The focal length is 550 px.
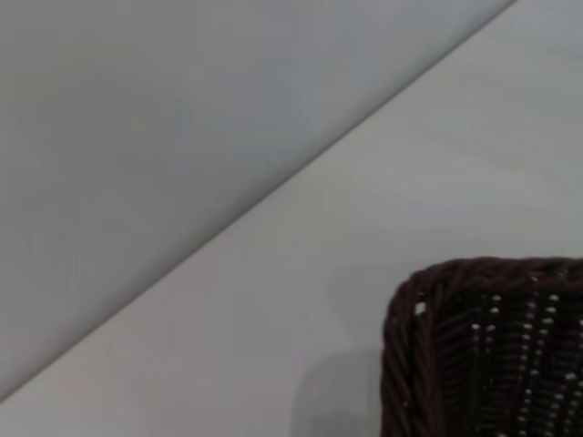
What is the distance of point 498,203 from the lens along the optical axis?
36.9cm

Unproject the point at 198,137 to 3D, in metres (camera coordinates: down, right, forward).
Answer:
(-0.048, -0.051, 0.322)

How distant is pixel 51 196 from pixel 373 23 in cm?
25.3

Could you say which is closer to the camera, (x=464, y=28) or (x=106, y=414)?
(x=106, y=414)

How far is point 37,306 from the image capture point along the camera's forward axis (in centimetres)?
29.3

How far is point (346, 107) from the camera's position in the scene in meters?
0.43

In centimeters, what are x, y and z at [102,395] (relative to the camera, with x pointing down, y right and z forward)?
(9.3, -9.7, 29.9)

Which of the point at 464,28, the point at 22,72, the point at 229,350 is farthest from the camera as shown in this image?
the point at 464,28

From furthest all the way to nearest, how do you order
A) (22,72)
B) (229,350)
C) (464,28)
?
(464,28), (229,350), (22,72)

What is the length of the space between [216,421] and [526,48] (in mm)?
401

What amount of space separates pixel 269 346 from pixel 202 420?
5.3cm

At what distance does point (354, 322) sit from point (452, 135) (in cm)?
18.0

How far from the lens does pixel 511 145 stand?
405 mm

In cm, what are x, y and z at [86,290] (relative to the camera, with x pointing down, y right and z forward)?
(3.9, -11.2, 31.4)

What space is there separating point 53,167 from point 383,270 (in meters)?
0.20

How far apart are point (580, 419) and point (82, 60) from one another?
278 millimetres

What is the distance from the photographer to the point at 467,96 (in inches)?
17.61

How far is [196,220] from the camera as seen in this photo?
1.177 ft

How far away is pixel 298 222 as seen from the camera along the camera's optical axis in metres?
0.38

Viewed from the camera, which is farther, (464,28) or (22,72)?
(464,28)

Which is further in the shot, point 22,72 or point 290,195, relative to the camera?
point 290,195

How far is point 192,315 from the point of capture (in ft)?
1.08

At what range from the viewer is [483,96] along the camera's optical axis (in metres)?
0.45
